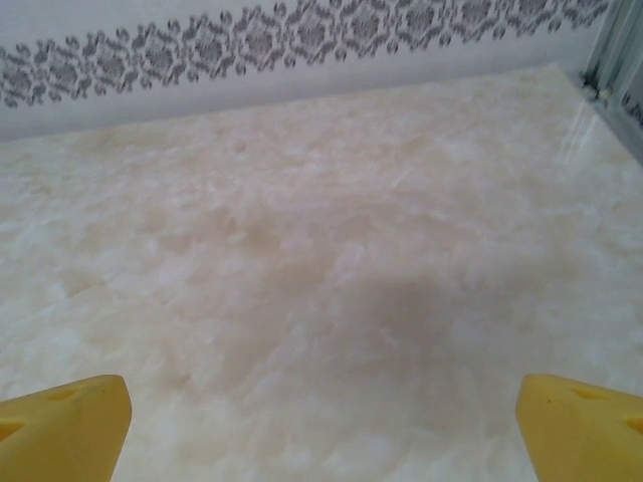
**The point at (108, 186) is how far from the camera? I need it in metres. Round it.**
0.43 metres or so.

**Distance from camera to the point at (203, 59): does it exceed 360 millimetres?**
yes

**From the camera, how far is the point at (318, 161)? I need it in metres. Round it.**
The camera is 0.40 metres from the point at (318, 161).

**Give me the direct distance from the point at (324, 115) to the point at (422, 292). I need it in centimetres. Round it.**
My estimate is 26 centimetres.

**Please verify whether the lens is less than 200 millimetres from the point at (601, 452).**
yes

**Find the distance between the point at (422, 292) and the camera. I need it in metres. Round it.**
The point at (422, 292) sits about 0.29 metres away.

